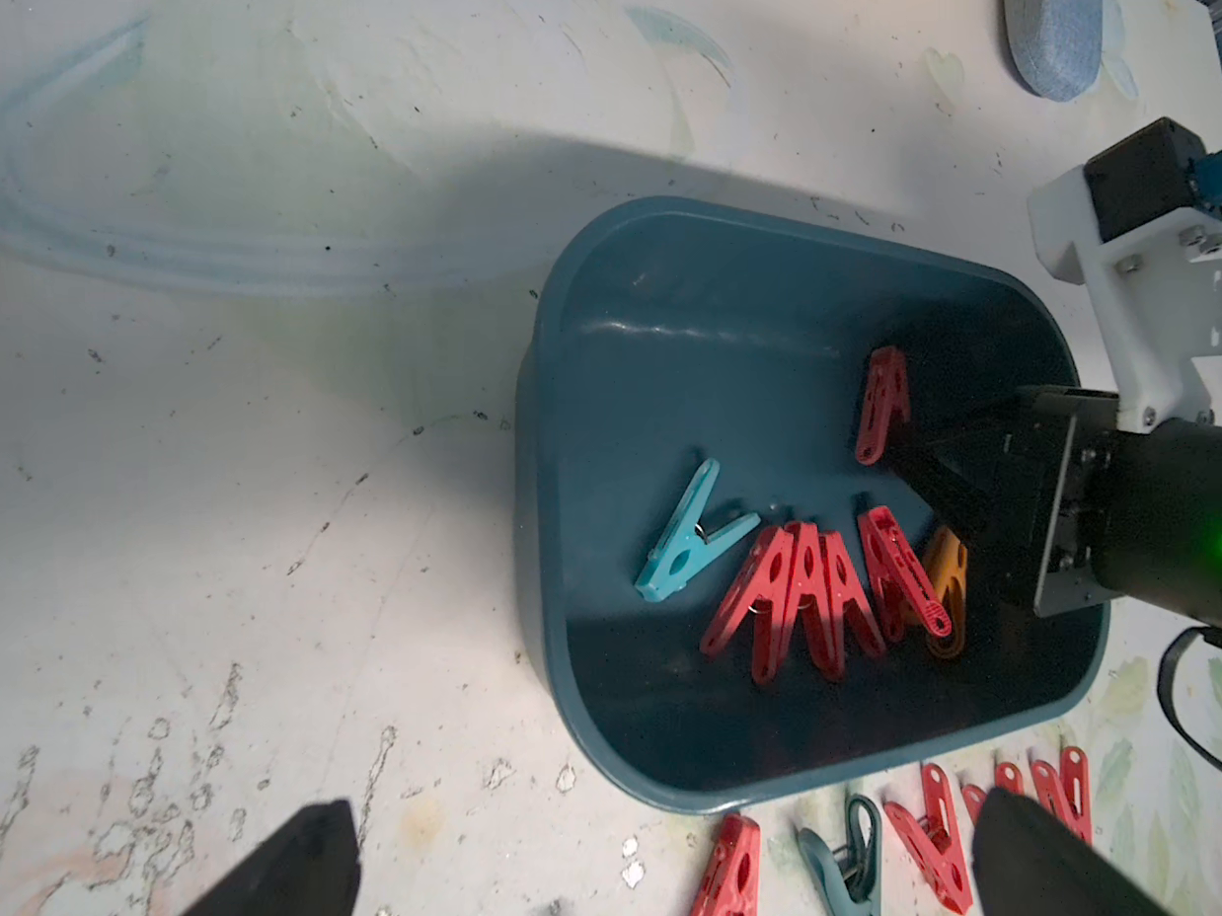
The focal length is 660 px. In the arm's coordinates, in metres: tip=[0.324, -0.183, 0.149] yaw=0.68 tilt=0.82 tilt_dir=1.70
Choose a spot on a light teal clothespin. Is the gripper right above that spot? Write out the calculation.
Light teal clothespin: at (687, 539)
Going straight down, the gripper lands at: (454, 677)
Gap right in the image ~ 0.077 m
Gap up in the image ~ 0.041 m
Image right, in the arm's axes = (cos(yaw), sin(yaw)) = (cos(0.68), sin(0.68)) = (0.778, 0.629)
Image up, in the arm's axes = (-sin(yaw), cos(yaw)) = (-0.629, 0.778)
Move = gap right * image right + gap up * image up = 0.077 * (0.778, 0.629) + 0.041 * (-0.629, 0.778) = (0.034, 0.080) m
New position = tip + move = (0.324, -0.183) + (0.034, 0.080) = (0.358, -0.103) m
Distance to move = sqrt(0.034**2 + 0.080**2) = 0.087 m
Lined up (within 0.02 m)? 0.087 >= 0.02, so no
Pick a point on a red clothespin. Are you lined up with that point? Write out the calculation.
Red clothespin: at (881, 406)
Going straight down, the gripper lands at: (454, 677)
Gap right in the image ~ 0.173 m
Gap up in the image ~ 0.098 m
Image right, in the arm's axes = (cos(yaw), sin(yaw)) = (cos(0.68), sin(0.68)) = (0.778, 0.629)
Image up, in the arm's axes = (-sin(yaw), cos(yaw)) = (-0.629, 0.778)
Move = gap right * image right + gap up * image up = 0.173 * (0.778, 0.629) + 0.098 * (-0.629, 0.778) = (0.073, 0.185) m
New position = tip + move = (0.324, -0.183) + (0.073, 0.185) = (0.397, 0.002) m
Distance to move = sqrt(0.073**2 + 0.185**2) = 0.199 m
Lined up (within 0.02 m)? 0.199 >= 0.02, so no
